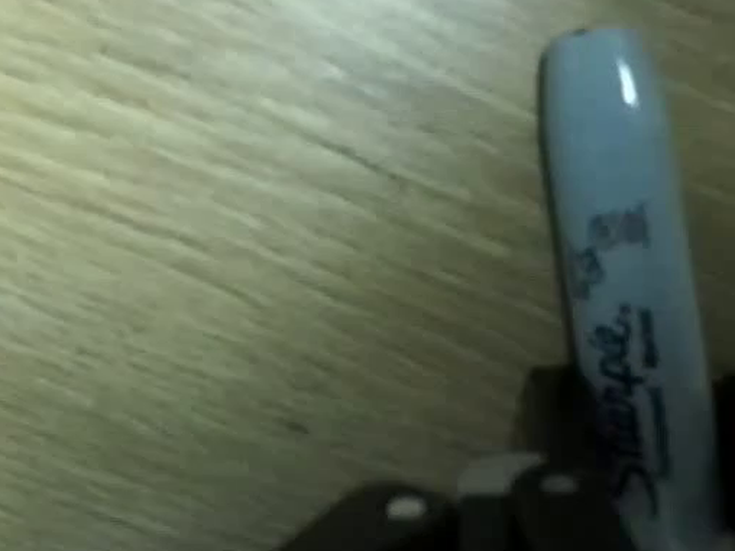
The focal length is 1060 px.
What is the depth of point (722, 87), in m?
0.17
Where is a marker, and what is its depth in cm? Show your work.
Position in the image: (637, 298)
Endpoints: (571, 364), (704, 342)
Apparent span = √((704 - 571)² + (364 - 342)²) = 135 px
Actual span ≈ 2.1 cm
Distance from the camera = focal length × actual span / apparent span = 1060 × 2.1 / 135 = 16.5 cm
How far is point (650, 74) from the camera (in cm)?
15.9
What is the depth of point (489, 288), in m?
0.17
